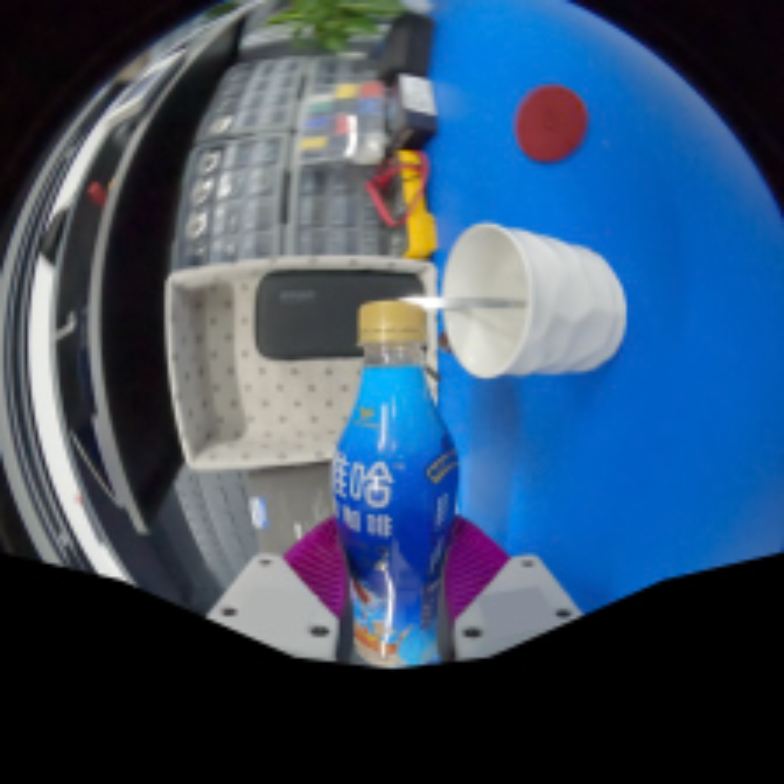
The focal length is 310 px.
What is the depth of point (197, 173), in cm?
31.7
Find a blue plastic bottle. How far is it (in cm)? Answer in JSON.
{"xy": [393, 491], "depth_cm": 9.3}
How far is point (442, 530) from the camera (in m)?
0.100
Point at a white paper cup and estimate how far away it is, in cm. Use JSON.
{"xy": [533, 299], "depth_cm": 11.5}
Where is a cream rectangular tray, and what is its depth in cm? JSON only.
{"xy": [274, 404], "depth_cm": 42.3}
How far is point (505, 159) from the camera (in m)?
0.213
